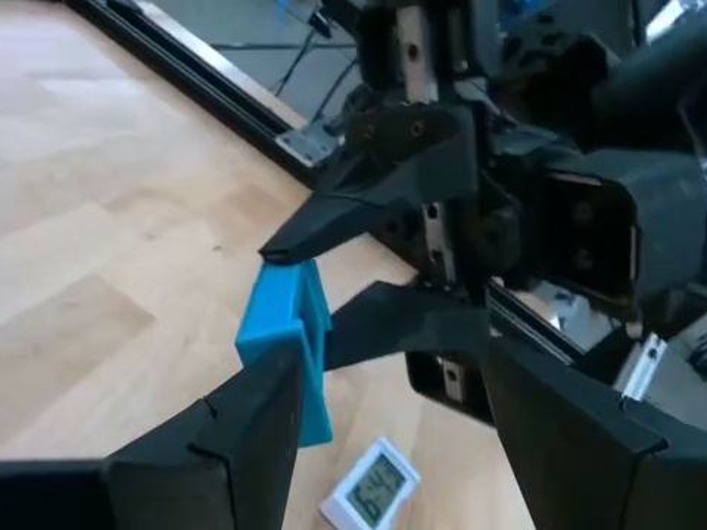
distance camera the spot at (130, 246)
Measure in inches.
Somewhere near 12.5 inches.
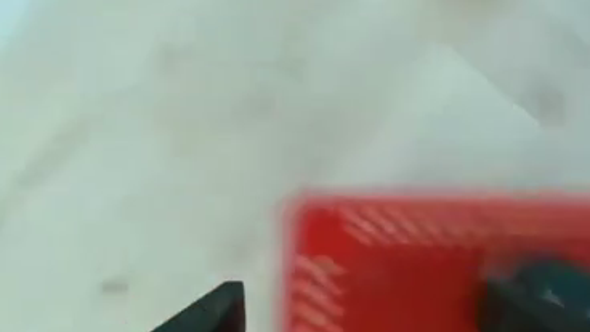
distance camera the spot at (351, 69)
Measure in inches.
Somewhere near 8.2 inches.
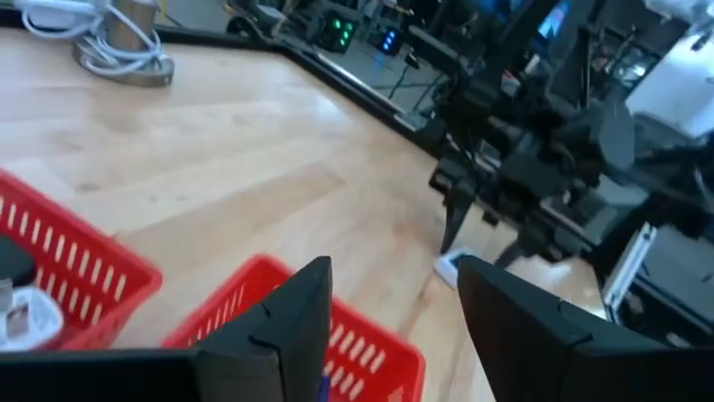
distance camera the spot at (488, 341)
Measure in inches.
Somewhere near 3.4 inches.
